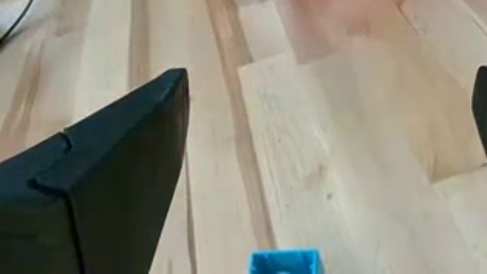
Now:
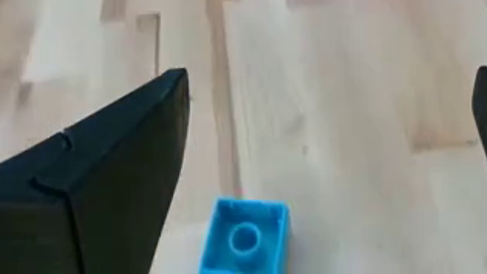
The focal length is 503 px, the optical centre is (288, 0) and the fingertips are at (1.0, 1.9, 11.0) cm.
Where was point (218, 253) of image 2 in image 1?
out of view
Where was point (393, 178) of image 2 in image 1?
[414, 209]
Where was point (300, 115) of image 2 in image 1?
[321, 165]
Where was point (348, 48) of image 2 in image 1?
[358, 94]
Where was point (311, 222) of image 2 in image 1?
[342, 262]
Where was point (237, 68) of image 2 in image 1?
[258, 130]
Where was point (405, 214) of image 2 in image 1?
[430, 242]
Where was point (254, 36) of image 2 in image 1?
[270, 96]
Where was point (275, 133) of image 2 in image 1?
[300, 186]
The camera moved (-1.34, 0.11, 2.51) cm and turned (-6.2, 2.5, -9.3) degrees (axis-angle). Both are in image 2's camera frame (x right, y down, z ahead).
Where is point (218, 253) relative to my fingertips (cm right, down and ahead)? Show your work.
Match in image 1: out of view, so can't triangulate
Estimated depth: about 21.2 cm
Right of the camera = (x - centre x) * depth / focal length = (218 - 288) * 21.2 / 503 = -3.0 cm
Down from the camera = (y - centre y) * depth / focal length = (253 - 0) * 21.2 / 503 = 10.7 cm
Offset = (right, down, depth) - fingertips = (-3.0, 10.7, 21.2) - (1.0, 1.9, 11.0) = (-4.0, 8.8, 10.2) cm
Between the fingers? no
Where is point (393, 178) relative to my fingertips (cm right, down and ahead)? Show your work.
Match in image 1: (414, 209)
Lens distortion: small
With the camera's turn undone = (414, 209) rotated by (6.2, -2.5, 9.3) degrees = (357, 161)
Shift in x = 357 - 393 = -36 px
Pixels from centre = 357 - 288 = 69 px
Depth = (focal length * move right - pixels from centre * move ahead) / shift = (503 * (-1.34) - 69 * 2.51) / (-36) = (-674.02 - 173.19) / (-36) = -847.21 / (-36) = 23.5 cm
Right of the camera = (x - centre x) * depth / focal length = (393 - 288) * 23.5 / 503 = 4.9 cm
Down from the camera = (y - centre y) * depth / focal length = (178 - 0) * 23.5 / 503 = 8.3 cm
Offset = (right, down, depth) - fingertips = (4.9, 8.3, 23.5) - (1.0, 1.9, 11.0) = (3.9, 6.4, 12.5) cm
Between the fingers? no
